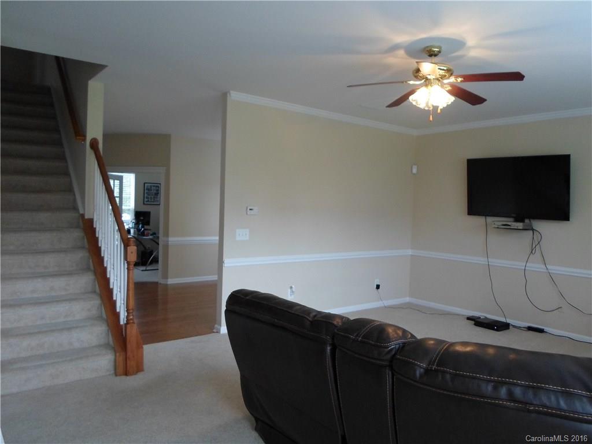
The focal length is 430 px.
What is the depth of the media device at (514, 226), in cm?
542.0
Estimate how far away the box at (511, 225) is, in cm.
542.0
